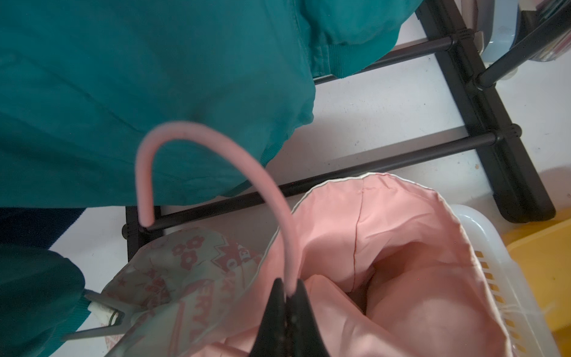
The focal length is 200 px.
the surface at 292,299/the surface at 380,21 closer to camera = the surface at 292,299
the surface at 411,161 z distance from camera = 297 mm
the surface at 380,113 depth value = 340 mm
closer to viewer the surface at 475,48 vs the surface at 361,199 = the surface at 361,199
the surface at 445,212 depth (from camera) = 146 mm
